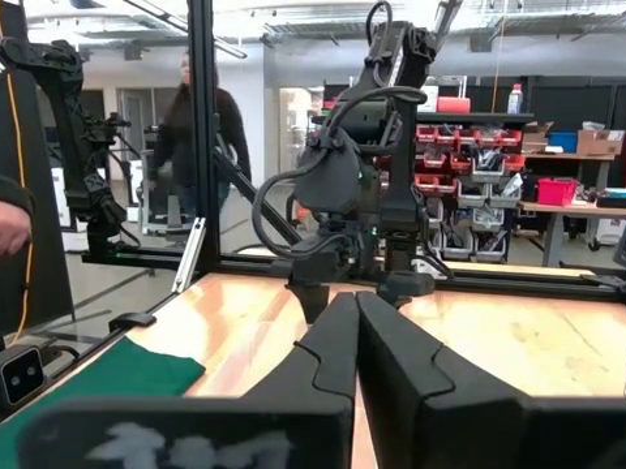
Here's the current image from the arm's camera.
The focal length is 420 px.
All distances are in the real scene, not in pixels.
distance the spot at pixel (154, 267) to the spot at pixel (211, 248) = 0.15 meters.
distance the spot at pixel (578, 213) to the spot at pixel (455, 199) = 0.62 meters.
distance the spot at pixel (55, 194) to the spot at pixel (172, 189) = 1.08 meters.
